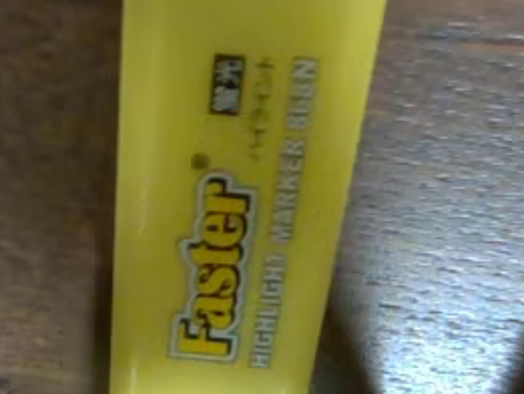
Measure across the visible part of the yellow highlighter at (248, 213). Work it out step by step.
Real span ~ 2.5 cm
Edges: (116, 208), (339, 218)
Apparent span = sqrt((339 - 116)**2 + (218 - 208)**2) = 223 px
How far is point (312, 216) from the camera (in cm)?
7.1
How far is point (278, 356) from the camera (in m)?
0.077
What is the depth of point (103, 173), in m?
0.083
